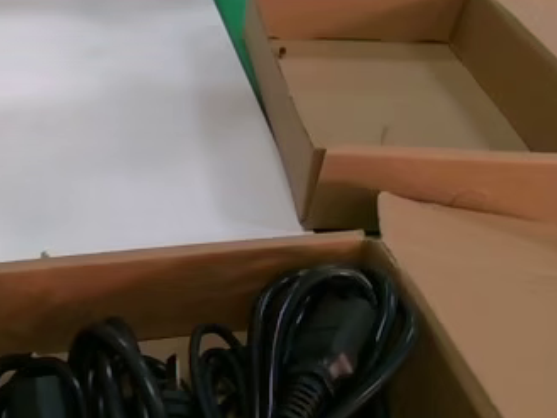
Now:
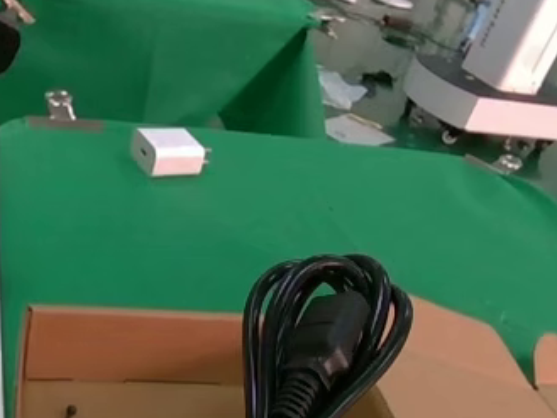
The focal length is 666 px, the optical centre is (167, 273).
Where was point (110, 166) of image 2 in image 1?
out of view
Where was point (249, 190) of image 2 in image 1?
out of view
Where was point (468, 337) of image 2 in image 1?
out of view
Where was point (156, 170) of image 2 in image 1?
out of view
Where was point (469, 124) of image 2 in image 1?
out of view
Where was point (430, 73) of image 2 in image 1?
out of view
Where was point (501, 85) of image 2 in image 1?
out of view
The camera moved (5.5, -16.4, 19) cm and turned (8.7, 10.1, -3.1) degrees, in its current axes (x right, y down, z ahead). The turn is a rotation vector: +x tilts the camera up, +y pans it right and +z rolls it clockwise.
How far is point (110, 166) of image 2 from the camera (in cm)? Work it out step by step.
Match in image 1: out of view, so can't triangulate
Depth by eye ≈ 59.9 cm
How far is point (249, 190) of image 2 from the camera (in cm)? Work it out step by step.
Match in image 1: out of view, so can't triangulate
Depth by eye ≈ 61.5 cm
